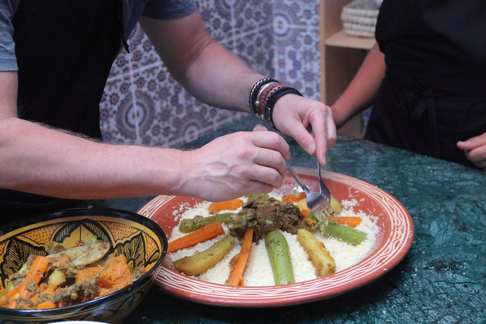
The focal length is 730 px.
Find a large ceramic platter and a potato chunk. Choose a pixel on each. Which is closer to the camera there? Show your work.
Large ceramic platter: pixel (309, 289), depth ≈ 93.0 cm
Potato chunk: pixel (205, 257), depth ≈ 104.0 cm
Depths: 93.0 < 104.0
Closer to the camera: large ceramic platter
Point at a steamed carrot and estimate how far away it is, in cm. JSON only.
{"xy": [241, 261], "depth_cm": 103.6}
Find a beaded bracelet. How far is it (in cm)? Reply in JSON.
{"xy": [274, 101], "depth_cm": 130.6}
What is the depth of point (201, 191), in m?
0.998
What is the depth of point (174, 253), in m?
1.096
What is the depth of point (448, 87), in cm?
143.5
